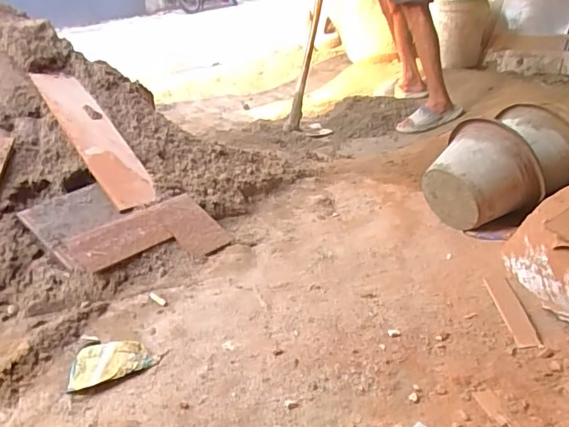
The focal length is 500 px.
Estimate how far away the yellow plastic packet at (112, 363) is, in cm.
77.7
